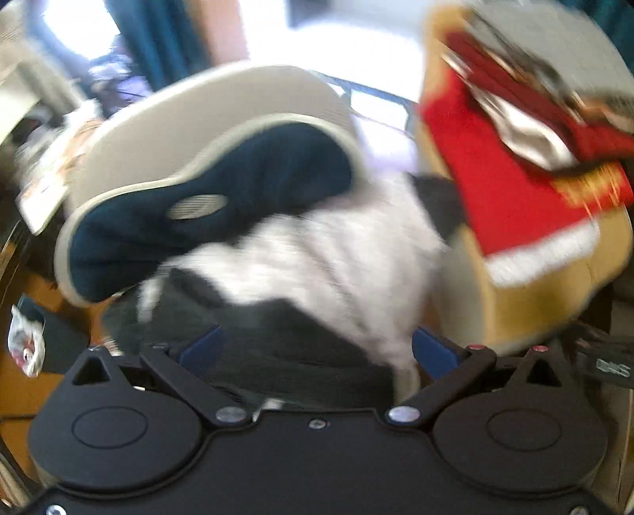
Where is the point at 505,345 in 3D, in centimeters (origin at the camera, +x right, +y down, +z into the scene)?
(34.8, 15.0, 45.6)

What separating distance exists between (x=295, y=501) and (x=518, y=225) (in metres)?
0.412

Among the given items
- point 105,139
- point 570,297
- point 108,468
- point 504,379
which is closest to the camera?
point 108,468

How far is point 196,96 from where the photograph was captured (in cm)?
27.5

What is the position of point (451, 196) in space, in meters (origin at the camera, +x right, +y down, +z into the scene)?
(0.183, -0.093, 0.368)

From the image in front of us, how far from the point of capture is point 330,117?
1.052 ft

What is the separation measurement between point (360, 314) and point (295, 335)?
7.8 cm

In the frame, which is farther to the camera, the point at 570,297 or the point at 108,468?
the point at 570,297

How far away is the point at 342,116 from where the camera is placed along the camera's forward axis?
12.78 inches

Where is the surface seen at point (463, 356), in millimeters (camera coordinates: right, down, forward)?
(48, 31, 87)

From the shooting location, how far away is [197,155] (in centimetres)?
28.2

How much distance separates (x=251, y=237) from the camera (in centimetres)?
31.3

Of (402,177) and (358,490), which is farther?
(402,177)

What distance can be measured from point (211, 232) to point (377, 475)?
29.2cm

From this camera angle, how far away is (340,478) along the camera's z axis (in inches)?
1.68

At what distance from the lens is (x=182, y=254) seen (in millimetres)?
306

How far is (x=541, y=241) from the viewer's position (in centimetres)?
32.7

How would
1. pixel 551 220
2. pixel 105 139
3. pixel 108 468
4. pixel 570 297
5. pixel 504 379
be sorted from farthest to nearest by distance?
pixel 570 297 → pixel 551 220 → pixel 105 139 → pixel 504 379 → pixel 108 468

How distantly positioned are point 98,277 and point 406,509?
34.5 cm

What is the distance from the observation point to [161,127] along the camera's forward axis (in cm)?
27.1

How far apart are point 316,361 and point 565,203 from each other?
0.408 metres

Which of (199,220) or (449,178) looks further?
(449,178)

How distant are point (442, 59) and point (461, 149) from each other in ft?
0.512
